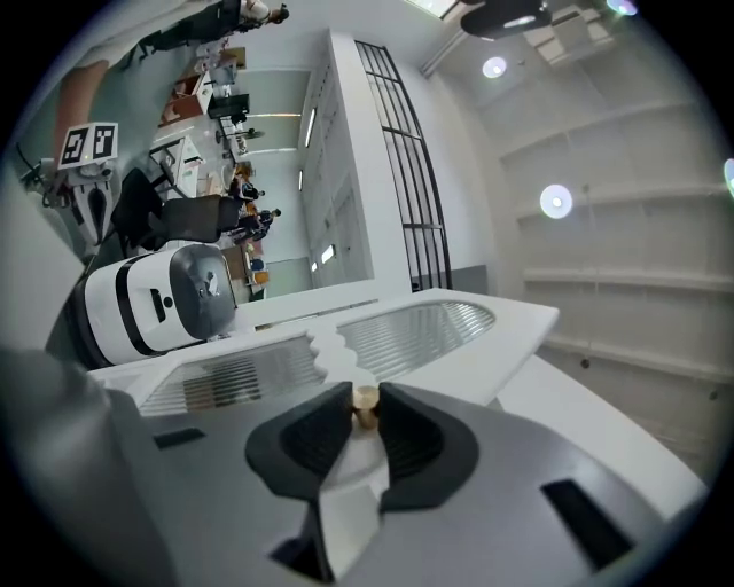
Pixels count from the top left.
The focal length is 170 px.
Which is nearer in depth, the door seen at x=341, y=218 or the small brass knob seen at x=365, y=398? The closer one is the small brass knob.
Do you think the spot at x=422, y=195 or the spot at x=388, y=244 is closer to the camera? It's the spot at x=388, y=244.
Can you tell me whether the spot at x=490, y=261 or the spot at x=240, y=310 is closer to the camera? The spot at x=240, y=310 is closer to the camera.
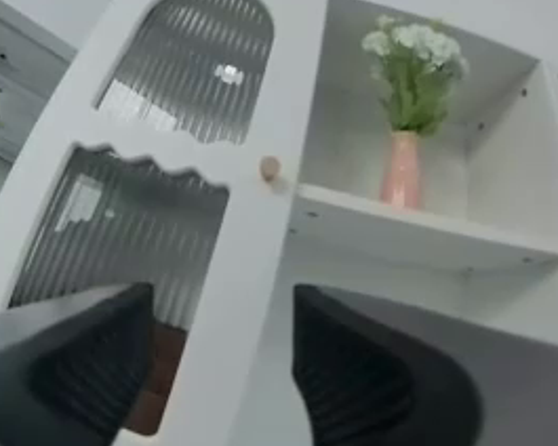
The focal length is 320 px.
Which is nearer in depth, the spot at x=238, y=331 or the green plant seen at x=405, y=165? The closer one is the spot at x=238, y=331.
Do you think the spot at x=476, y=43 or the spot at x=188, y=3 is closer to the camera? It's the spot at x=188, y=3.
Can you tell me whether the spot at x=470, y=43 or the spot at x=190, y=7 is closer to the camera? The spot at x=190, y=7 is closer to the camera.
